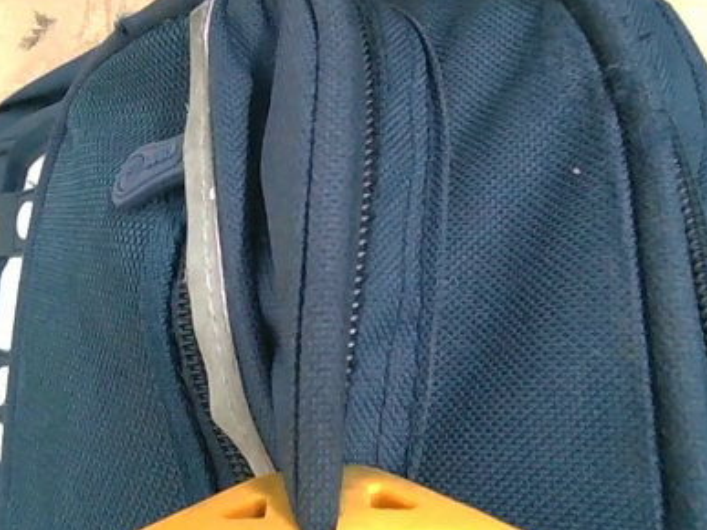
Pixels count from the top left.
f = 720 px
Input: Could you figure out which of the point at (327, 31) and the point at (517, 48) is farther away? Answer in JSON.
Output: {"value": "point at (517, 48)"}
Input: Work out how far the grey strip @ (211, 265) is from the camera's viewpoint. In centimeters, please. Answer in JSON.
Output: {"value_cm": 10.5}
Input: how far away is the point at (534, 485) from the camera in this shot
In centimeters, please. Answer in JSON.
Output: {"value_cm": 9.6}
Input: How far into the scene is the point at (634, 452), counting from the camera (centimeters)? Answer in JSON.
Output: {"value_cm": 9.5}
